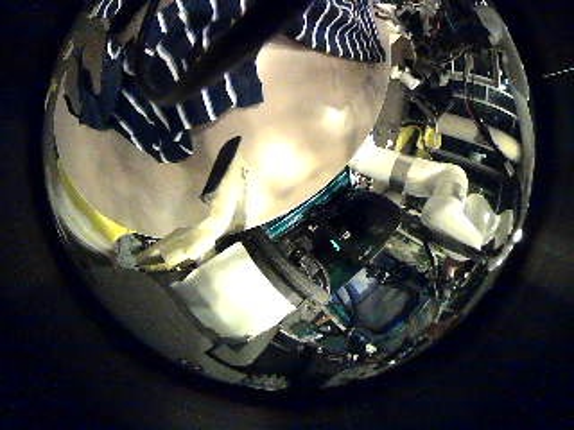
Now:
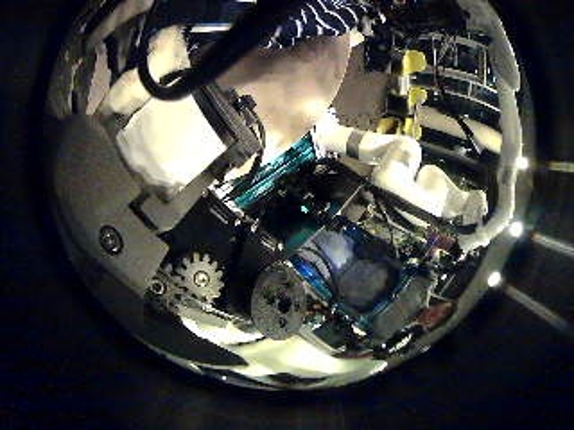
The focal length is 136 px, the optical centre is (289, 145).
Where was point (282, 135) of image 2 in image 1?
[322, 168]
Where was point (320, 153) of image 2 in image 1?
[354, 178]
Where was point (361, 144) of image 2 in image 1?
[408, 174]
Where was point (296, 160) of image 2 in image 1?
[329, 188]
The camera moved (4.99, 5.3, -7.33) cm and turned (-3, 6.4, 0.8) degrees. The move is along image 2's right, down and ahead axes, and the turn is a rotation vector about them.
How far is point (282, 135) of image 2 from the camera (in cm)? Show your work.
Match in image 1: (322, 168)
Lens distortion: small
Corrected for the turn = (322, 168) rotated by (3, -6.4, -0.8) degrees = (306, 160)
Disparity in y = 160 - 135 = 25 px
Pixels from centre = 160 - 145 = 15 px
Depth = (focal length * move down - pixels from centre * move ahead) / disparity = (136 * 5.3 - 15 * (-7.33)) / 25 = (720.8 - (-109.95)) / 25 = 830.75 / 25 = 33.2 cm
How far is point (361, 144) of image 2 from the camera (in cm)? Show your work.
Match in image 1: (408, 174)
Lens distortion: too large to triangulate
Estimated depth ~ 34.9 cm
